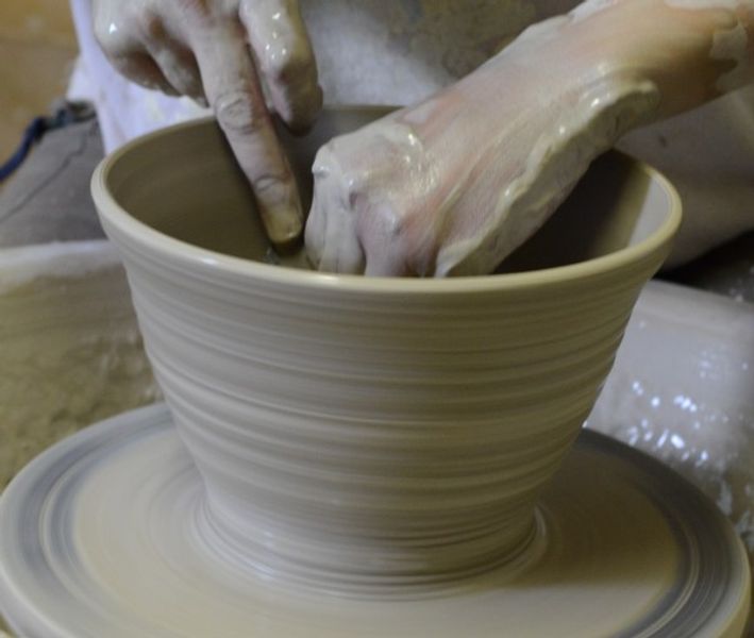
From the viewpoint of this photo, the clay bowl at [369, 368] is 645 millimetres away.
From where the picture was taken, the bowl rim at [358, 280] is about 630 millimetres away.
Behind the point at [317, 345], at a greater camera distance, sits the point at [675, 529], by 143 millimetres.
The distance between the lens and the point at [369, 414] is 657 millimetres.
The point at [219, 372] lies at roughly 676 millimetres from the camera.
